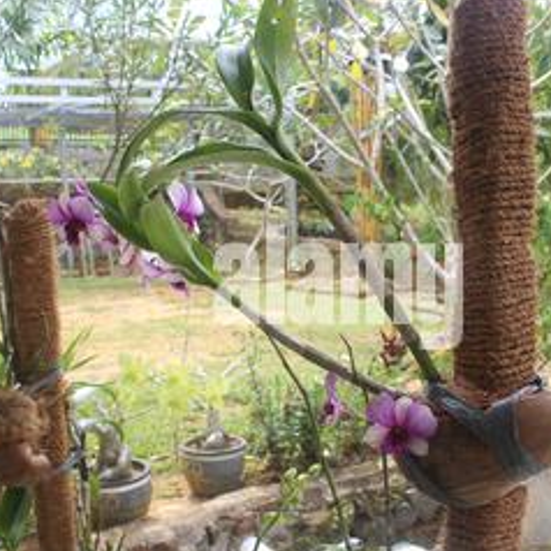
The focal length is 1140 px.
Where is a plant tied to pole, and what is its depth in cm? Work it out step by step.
Location: (274, 151)
Edges: (181, 109), (519, 480)
Size in the image = √((519 − 181)² + (480 − 109)²) = 502 px
Physical size ≈ 64.5 cm
Depth = focal length × physical size ÷ size in the image = 1140 × 64.5 ÷ 502 = 146.5 cm
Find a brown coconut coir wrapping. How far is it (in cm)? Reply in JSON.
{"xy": [491, 288], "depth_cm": 146.2}
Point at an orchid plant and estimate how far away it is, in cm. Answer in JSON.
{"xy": [188, 258], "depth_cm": 146.8}
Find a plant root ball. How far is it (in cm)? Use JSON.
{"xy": [8, 438], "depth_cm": 168.2}
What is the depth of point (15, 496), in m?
1.900
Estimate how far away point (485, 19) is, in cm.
142.9
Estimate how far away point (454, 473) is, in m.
1.475
